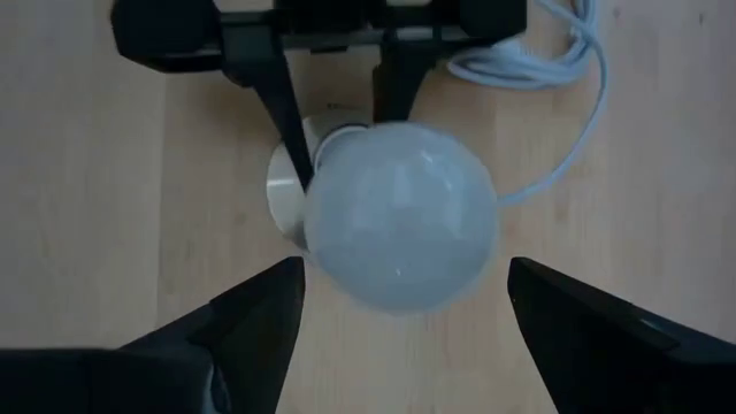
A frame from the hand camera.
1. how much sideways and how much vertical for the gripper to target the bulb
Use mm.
Just 2mm left and 16mm up.
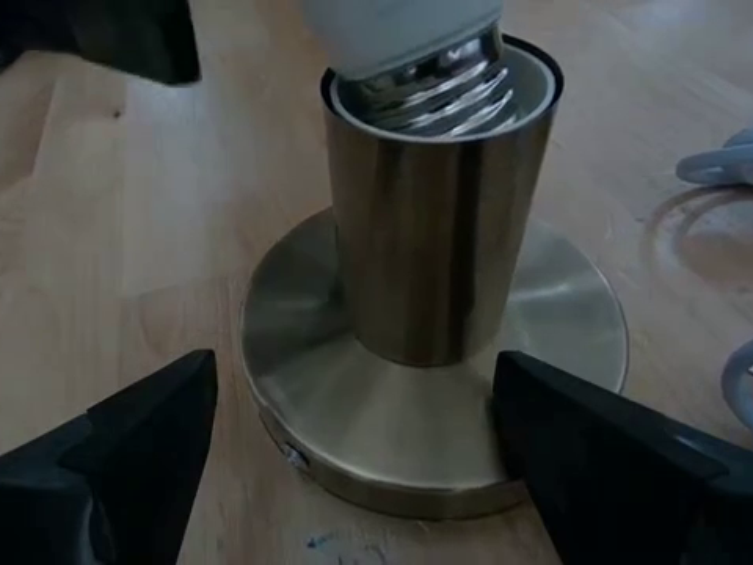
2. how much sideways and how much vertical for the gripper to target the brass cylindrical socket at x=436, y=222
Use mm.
Just 13mm right and 33mm up.
